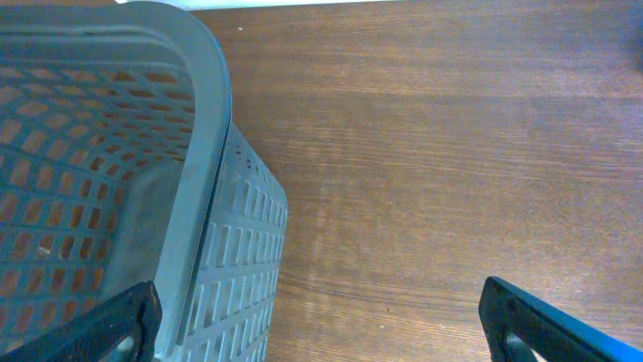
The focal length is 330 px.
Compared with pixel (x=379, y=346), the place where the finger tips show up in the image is higher.
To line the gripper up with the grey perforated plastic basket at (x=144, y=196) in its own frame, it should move 249 mm left and 145 mm down.
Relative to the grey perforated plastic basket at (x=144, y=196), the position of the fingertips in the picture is lower.
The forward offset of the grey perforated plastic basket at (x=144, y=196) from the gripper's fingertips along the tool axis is 325 mm.
